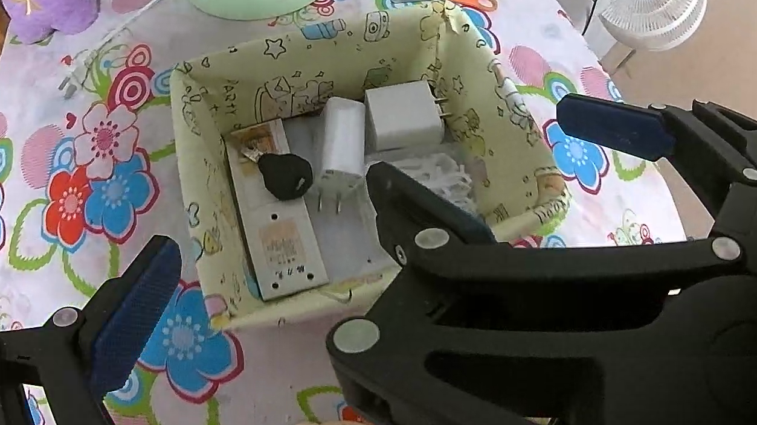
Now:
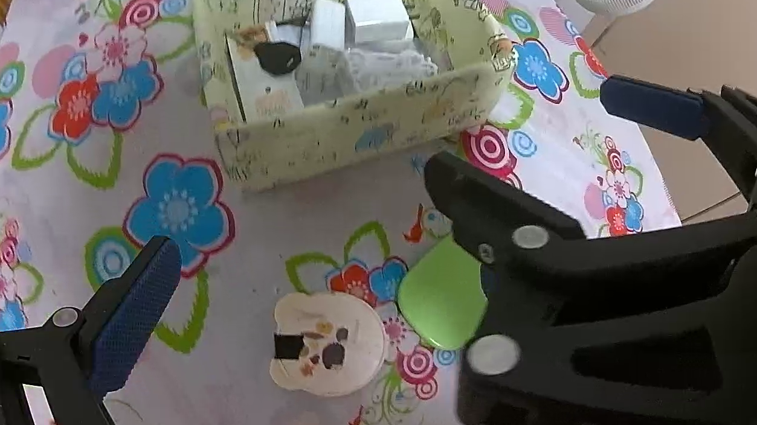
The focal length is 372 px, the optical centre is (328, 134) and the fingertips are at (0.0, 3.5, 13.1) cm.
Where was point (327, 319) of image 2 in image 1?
out of view
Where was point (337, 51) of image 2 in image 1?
[355, 175]
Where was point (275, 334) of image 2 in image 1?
out of view
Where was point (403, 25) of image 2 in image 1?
[433, 130]
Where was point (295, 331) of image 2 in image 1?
out of view
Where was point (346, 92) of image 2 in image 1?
[364, 215]
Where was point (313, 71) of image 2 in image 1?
[327, 189]
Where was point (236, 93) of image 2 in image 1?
[237, 219]
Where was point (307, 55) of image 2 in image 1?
[319, 176]
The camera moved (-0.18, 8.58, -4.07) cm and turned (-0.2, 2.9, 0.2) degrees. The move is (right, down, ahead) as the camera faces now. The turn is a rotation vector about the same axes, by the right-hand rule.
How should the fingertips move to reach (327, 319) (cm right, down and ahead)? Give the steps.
Match in image 1: out of view, so can't triangulate
Estimated depth ≈ 22.1 cm
Right of the camera ≈ 0.0 cm
Down from the camera ≈ 12.1 cm
Offset = (right, down, depth) - fingertips = (0.0, 12.1, 22.1) - (0.0, 3.5, 13.1) = (0.0, 8.6, 9.0) cm
Between the fingers? no
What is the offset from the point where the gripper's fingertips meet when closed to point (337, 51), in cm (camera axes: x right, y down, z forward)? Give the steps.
Match in image 1: (355, 175)
Lens distortion: small
Without the rotation = (355, 175) rotated by (0.2, -2.9, -0.2) degrees = (336, 174)
Parallax in y = 174 - 51 = 123 px
Pixels from centre = 174 - 134 = 40 px
Depth = (focal length · move down - pixels from centre · move ahead) / parallax = (372 · 8.58 - 40 · (-4.07)) / 123 = (3191.76 - (-162.8)) / 123 = 3354.56 / 123 = 27.3 cm
Right of the camera = (x - centre x) · depth / focal length = (337 - 328) · 27.3 / 372 = 0.7 cm
Down from the camera = (y - centre y) · depth / focal length = (51 - 134) · 27.3 / 372 = -6.1 cm
Offset = (right, down, depth) - fingertips = (0.7, -6.1, 27.3) - (0.0, 3.5, 13.1) = (0.7, -9.6, 14.2) cm
Between the fingers? no
